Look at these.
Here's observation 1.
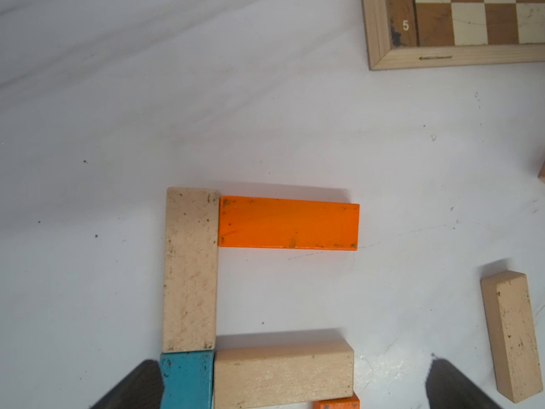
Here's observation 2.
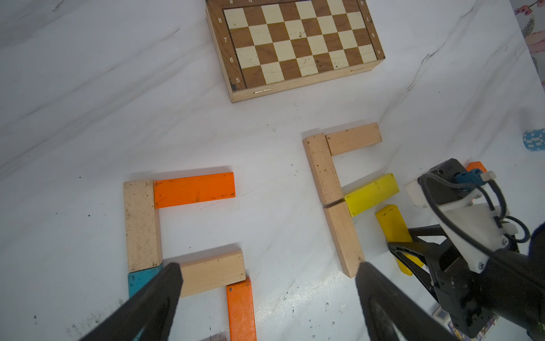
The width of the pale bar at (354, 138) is 3.0 centimeters.
